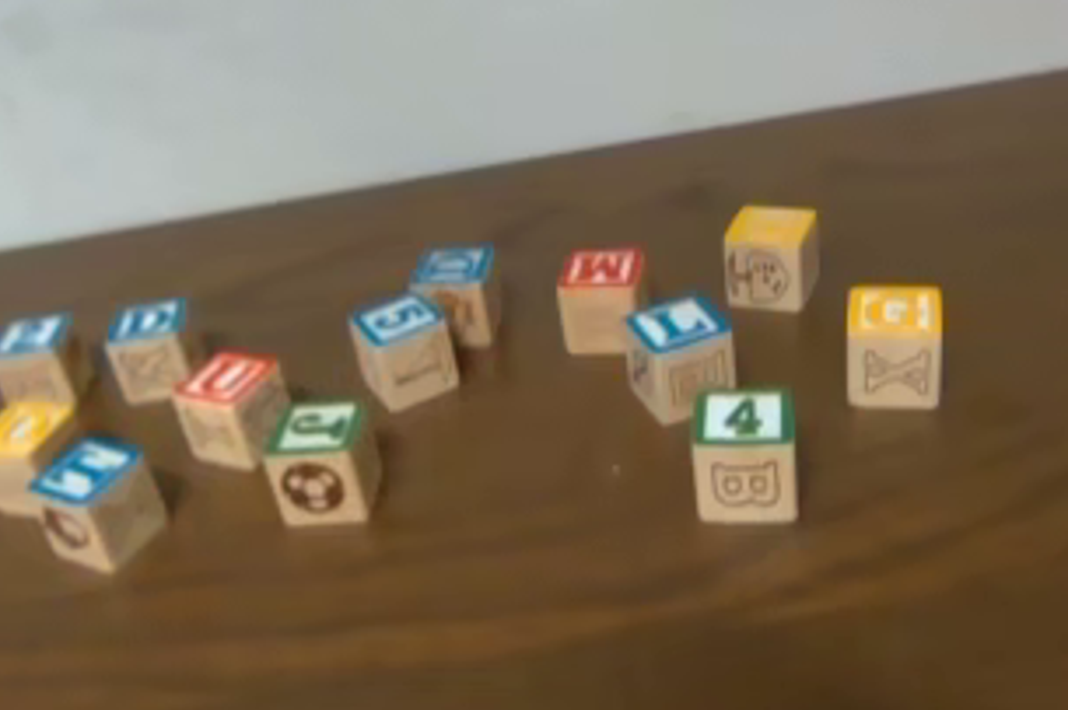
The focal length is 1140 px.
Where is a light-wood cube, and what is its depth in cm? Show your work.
Pixel: (894, 327)
Edge pixels: (894, 288), (894, 407)
Span in the image = 407 - 288 = 119 px
Physical span ≈ 4.0 cm
Distance = focal length · physical span / span in the image = 1140 · 4.0 / 119 = 38.3 cm
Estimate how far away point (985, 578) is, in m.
0.32
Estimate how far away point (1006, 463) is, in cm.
35.5
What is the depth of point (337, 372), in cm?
46.7
